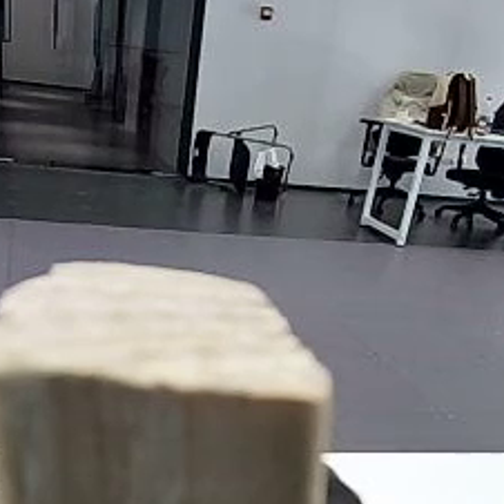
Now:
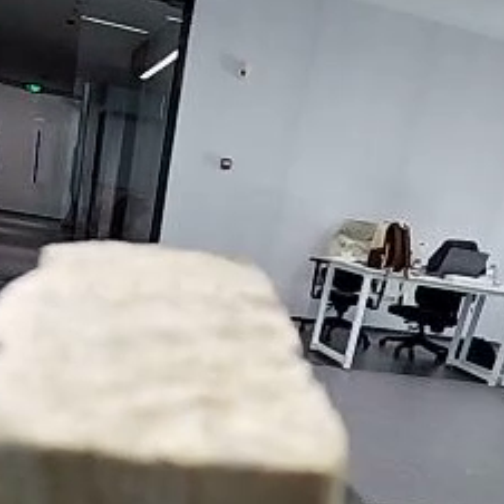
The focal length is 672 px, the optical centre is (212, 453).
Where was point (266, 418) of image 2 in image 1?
moved
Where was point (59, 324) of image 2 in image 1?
moved
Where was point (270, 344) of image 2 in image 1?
moved
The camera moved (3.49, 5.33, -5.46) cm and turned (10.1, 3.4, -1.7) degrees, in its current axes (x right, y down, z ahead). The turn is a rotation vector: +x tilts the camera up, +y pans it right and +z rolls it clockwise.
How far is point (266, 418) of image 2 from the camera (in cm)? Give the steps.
In image 1: it moved, so can't triangulate
Estimated depth ≈ 5.5 cm
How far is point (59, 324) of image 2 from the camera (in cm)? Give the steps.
In image 1: it moved, so can't triangulate
Estimated depth ≈ 6.2 cm
